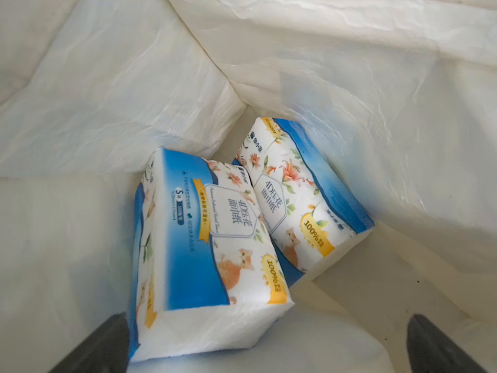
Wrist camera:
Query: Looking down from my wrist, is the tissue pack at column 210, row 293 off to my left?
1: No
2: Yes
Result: 2: Yes
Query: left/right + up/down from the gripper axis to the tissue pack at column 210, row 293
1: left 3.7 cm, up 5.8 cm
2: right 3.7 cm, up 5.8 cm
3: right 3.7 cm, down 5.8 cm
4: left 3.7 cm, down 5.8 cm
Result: 4: left 3.7 cm, down 5.8 cm
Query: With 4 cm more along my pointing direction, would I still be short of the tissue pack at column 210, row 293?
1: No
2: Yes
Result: 2: Yes
